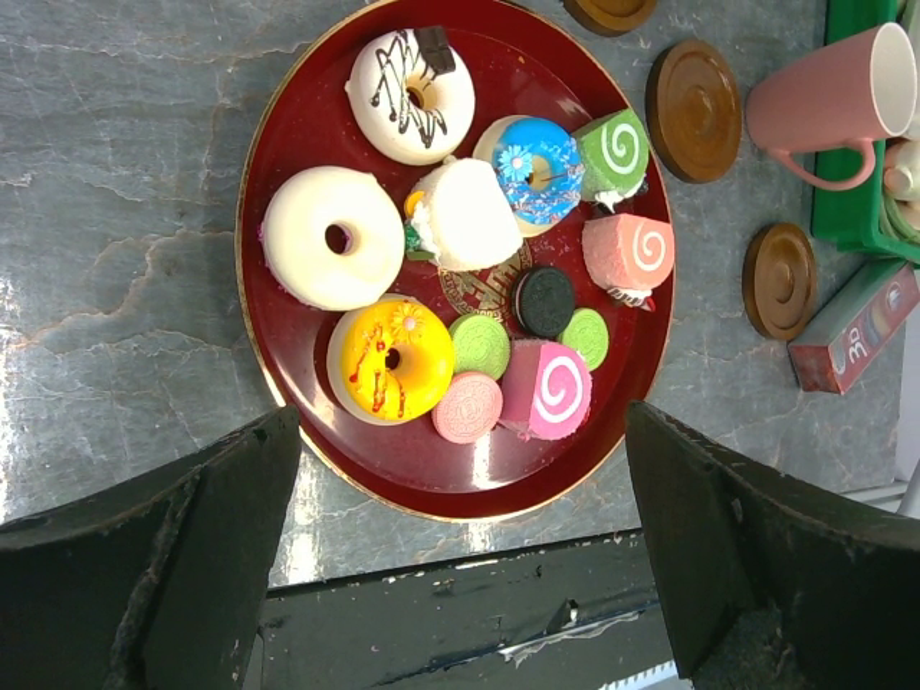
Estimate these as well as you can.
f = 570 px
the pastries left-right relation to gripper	left
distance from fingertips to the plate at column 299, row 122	8.1 inches
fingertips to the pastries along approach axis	5.7 inches
